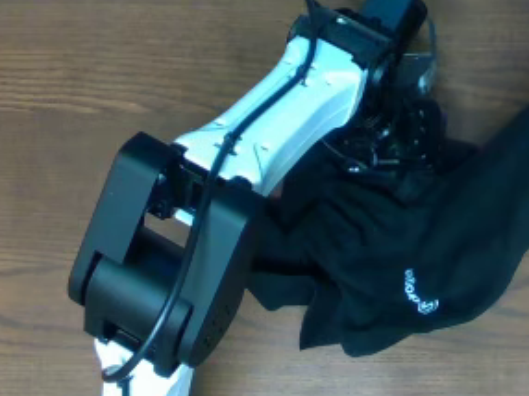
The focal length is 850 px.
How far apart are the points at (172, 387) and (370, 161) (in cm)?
31.1
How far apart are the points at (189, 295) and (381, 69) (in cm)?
25.1
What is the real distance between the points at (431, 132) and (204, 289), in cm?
35.6
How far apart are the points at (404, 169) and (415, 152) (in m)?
0.026
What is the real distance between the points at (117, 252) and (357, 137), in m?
0.320
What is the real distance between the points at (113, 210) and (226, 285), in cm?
8.1
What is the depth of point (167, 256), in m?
0.526
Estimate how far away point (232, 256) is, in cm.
48.7
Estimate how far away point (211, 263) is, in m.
0.491
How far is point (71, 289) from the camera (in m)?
0.522
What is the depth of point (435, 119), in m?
0.800
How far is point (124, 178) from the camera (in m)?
0.498
